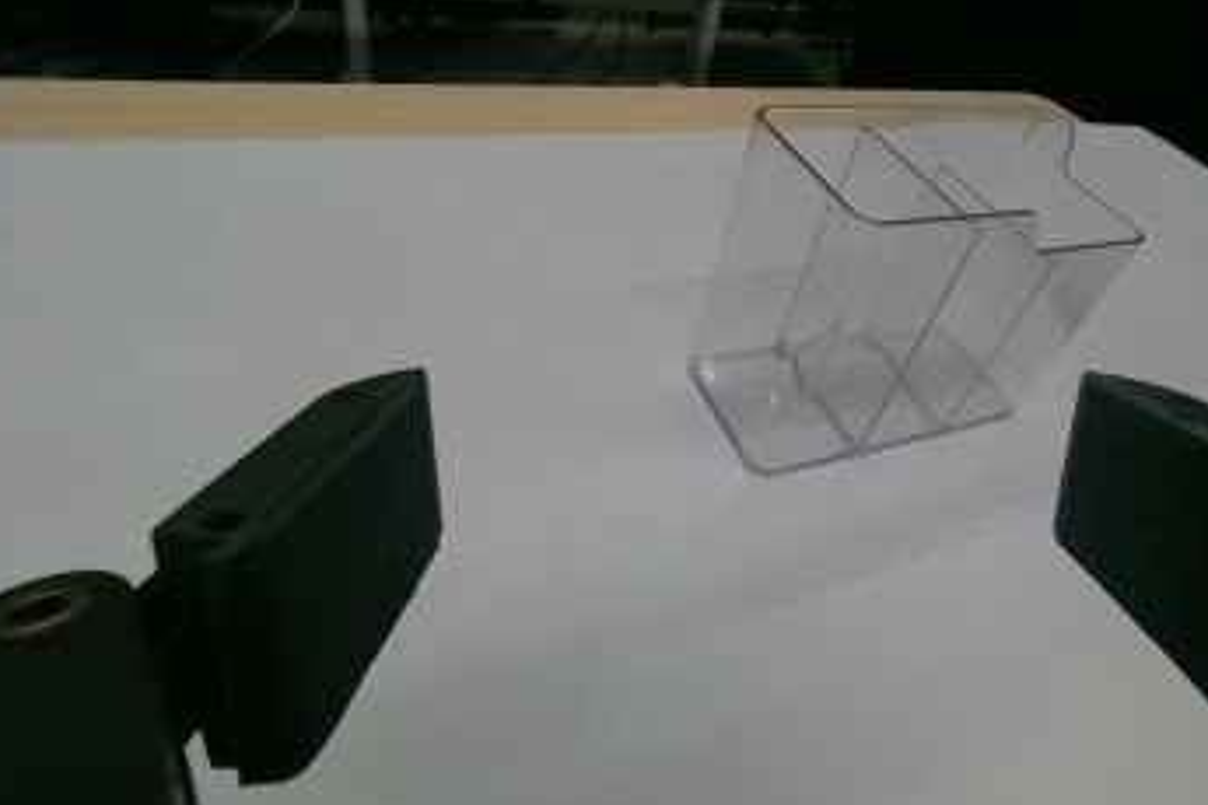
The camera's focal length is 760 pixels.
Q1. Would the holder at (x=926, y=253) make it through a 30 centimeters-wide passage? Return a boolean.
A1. True

